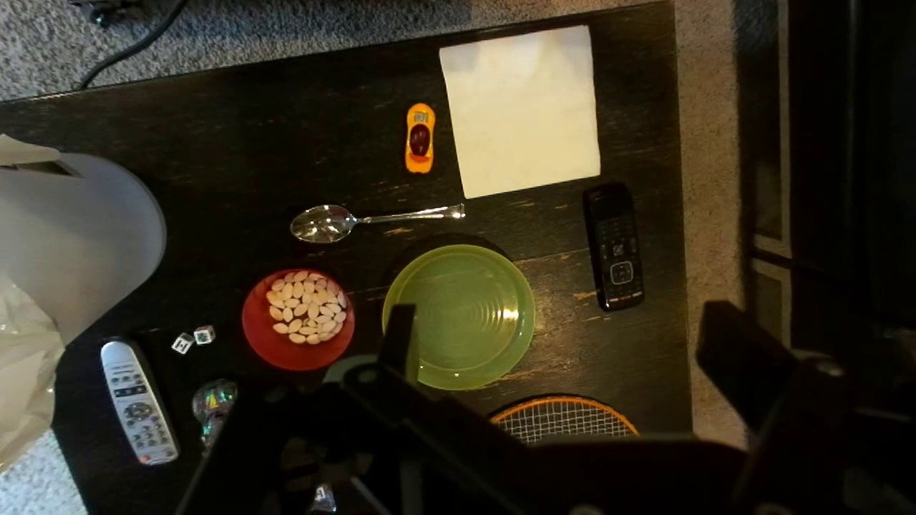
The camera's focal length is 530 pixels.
distance camera the spoon at (325, 223)
Answer in cm. Number only. 57.9
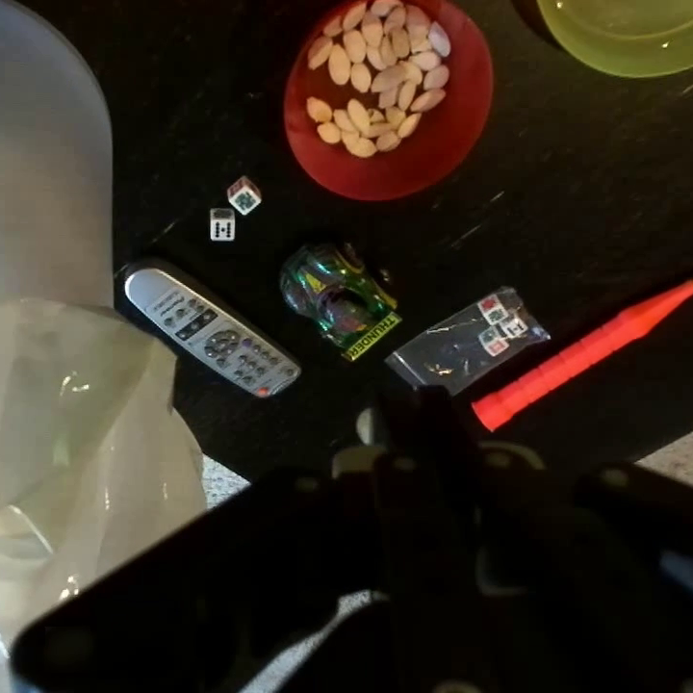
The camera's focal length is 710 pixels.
distance camera the toy car at (336, 293)
Answer in cm. Number only. 49.3
